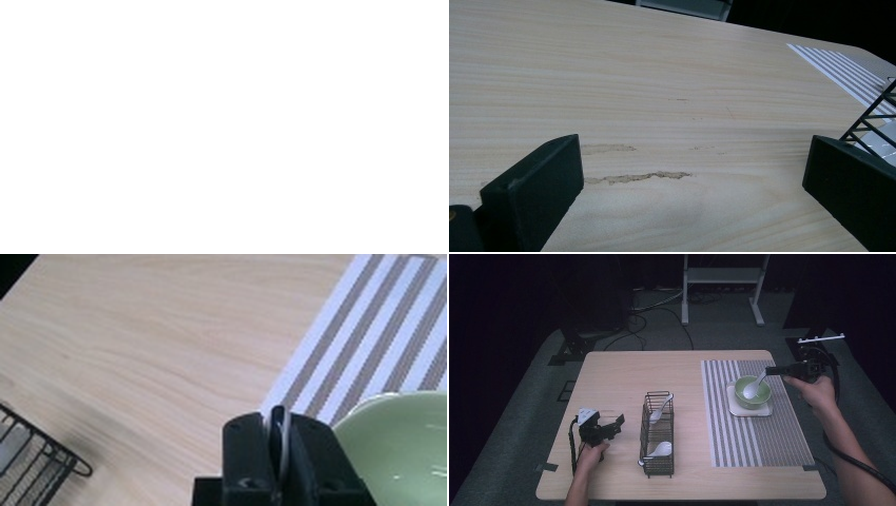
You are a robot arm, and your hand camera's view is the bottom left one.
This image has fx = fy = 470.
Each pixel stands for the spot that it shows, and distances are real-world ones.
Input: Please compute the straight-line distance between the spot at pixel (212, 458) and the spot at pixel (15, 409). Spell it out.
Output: Eleven inches
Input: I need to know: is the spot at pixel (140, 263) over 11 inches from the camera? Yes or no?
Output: Yes
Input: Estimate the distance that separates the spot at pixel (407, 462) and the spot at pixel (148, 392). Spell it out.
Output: Ten inches
